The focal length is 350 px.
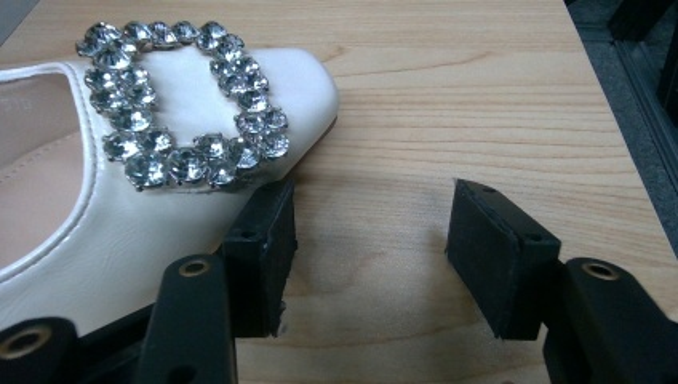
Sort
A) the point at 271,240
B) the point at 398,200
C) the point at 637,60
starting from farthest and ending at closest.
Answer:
the point at 637,60
the point at 398,200
the point at 271,240

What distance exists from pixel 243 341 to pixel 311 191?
0.170 feet

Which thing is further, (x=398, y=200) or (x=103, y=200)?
(x=398, y=200)

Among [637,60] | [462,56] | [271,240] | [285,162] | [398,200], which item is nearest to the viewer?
[271,240]

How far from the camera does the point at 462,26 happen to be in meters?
0.165

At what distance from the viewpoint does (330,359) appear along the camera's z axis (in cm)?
9.5

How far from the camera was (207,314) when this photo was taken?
0.174 ft

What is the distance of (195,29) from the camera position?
10.5cm

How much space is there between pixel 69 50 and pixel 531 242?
204mm

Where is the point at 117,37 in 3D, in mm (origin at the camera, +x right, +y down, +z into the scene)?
(-59, -41, 92)

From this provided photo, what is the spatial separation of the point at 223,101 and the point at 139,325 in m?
0.062

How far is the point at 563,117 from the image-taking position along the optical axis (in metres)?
0.136

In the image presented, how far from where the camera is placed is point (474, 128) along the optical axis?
0.134m

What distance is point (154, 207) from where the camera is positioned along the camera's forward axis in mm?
86

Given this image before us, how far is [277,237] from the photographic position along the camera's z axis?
7.5 centimetres

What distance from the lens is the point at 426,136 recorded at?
0.133 meters

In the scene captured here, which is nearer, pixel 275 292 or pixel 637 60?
pixel 275 292

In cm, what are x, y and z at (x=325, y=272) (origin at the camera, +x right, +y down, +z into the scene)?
(-0.4, 2.5, 10.7)

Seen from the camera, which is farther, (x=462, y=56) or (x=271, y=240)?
(x=462, y=56)

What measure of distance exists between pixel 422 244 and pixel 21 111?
0.130 m

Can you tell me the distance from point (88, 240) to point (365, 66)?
0.121m

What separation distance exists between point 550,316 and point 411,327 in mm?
41

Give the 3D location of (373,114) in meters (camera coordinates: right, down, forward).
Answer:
(0.014, -0.031, 0.139)
